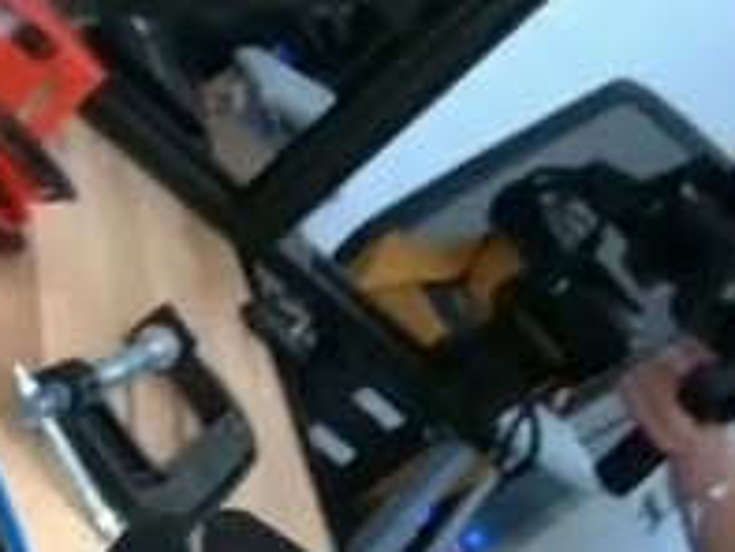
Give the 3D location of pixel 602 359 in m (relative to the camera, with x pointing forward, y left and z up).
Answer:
(0.931, -0.159, -0.062)

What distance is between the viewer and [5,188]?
49.8 cm

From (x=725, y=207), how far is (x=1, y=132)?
56.6cm

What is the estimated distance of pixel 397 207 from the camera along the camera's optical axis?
1.863 metres

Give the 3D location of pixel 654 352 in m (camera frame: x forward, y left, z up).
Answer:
(0.930, -0.194, -0.056)

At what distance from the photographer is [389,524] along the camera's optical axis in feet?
4.608

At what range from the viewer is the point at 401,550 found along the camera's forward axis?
4.830 ft

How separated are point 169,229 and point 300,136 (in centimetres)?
12.8

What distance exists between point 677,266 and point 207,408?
0.465 metres

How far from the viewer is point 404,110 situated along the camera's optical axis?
0.802 meters

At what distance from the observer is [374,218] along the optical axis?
1.851 metres

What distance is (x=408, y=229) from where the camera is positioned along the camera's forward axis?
1.823 m

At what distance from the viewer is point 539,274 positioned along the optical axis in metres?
0.964

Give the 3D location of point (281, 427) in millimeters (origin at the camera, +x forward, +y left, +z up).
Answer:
(647, 47, -80)

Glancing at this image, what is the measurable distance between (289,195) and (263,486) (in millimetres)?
293

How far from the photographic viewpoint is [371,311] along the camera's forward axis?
93.1 centimetres
